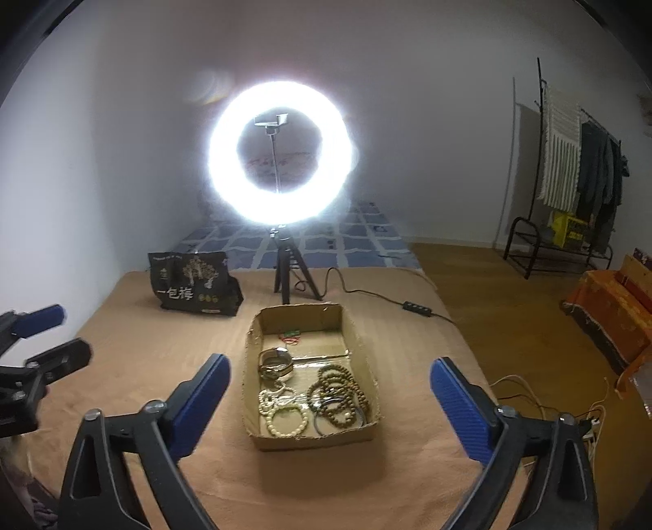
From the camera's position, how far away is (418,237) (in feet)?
6.065

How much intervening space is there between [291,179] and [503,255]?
5.635ft

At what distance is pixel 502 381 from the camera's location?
2.322 ft

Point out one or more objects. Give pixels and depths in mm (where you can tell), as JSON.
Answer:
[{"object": "black snack bag", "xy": [192, 283], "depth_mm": 515}, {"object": "metal watch", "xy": [276, 363]}, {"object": "small tripod", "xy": [285, 263], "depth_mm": 512}, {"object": "shallow cardboard box", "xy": [355, 340], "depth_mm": 402}]

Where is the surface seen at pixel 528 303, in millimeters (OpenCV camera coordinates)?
(1195, 120, 1143)

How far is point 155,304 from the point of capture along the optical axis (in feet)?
1.825

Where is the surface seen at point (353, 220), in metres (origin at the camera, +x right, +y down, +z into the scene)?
(0.126, -0.318, 1.242)

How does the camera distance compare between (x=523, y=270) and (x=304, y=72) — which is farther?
(x=523, y=270)

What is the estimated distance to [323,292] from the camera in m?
0.628

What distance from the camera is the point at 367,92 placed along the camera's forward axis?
128.1cm

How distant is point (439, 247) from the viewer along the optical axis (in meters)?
1.823

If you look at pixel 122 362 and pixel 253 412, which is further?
pixel 122 362

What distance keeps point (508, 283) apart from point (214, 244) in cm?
170.8

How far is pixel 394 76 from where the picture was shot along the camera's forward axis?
1.209m

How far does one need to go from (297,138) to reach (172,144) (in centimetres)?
78.0

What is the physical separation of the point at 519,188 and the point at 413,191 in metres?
1.038

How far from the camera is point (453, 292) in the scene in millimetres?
1276

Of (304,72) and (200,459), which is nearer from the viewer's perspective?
(200,459)
